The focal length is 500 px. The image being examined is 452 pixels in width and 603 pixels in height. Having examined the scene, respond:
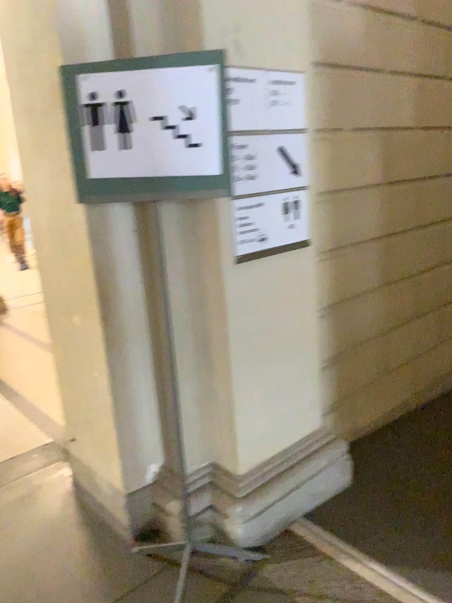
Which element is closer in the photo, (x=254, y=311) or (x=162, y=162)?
(x=162, y=162)

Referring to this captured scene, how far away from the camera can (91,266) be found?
186 centimetres

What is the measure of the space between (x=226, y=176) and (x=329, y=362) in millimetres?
1384

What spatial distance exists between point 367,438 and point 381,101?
6.06 ft

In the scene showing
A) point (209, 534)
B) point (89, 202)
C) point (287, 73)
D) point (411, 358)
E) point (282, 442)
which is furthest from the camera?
point (411, 358)

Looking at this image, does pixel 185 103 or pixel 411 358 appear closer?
pixel 185 103

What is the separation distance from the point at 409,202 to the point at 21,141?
2.11m

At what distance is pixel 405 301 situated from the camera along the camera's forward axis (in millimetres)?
3043

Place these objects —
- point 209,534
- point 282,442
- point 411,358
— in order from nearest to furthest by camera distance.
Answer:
point 209,534, point 282,442, point 411,358

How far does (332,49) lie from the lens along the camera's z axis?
7.52 ft

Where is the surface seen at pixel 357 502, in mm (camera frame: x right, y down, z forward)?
(592, 914, 2271)

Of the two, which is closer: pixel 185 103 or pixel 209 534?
pixel 185 103

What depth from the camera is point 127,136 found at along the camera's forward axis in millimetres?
1504

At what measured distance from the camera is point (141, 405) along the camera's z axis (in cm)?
208

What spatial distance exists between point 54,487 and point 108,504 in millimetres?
416

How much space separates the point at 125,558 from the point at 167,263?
1.21 metres

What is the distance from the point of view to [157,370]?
2055 millimetres

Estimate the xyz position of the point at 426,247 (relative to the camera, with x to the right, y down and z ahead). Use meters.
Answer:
(1.24, -0.33, 3.13)

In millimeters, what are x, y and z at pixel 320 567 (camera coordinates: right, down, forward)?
(354, 1016, 1903)

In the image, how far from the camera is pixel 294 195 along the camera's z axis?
6.63 feet

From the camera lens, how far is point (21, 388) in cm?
376

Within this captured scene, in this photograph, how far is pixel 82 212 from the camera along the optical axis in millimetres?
1814

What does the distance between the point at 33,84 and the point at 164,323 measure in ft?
3.30
